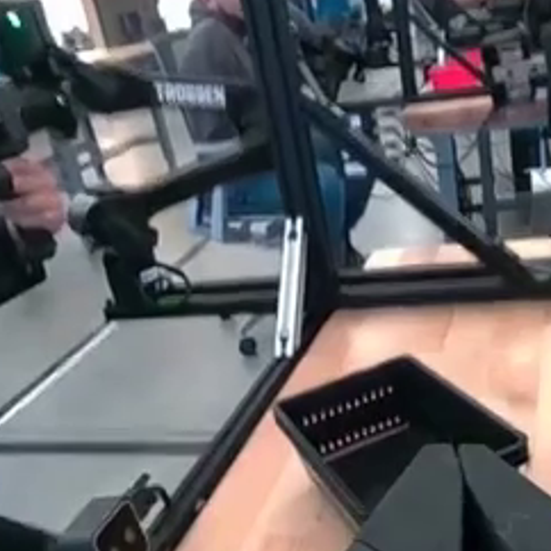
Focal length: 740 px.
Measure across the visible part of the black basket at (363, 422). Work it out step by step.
Actual span: about 12.0 cm
Opposite edges: (305, 466), (478, 404)
Span in pixels = sqrt((478 - 305)^2 + (466 - 404)^2) = 184 px
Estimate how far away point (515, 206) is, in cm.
330.3
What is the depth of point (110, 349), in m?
2.96
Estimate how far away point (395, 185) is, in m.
0.75
